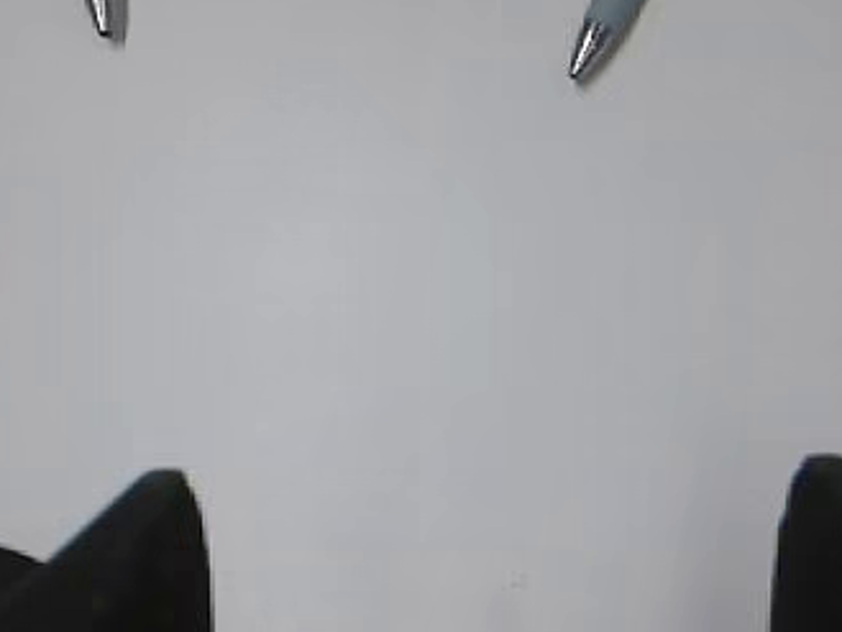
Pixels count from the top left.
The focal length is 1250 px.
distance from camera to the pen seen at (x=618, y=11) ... 13.5 inches
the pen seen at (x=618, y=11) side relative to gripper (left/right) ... right
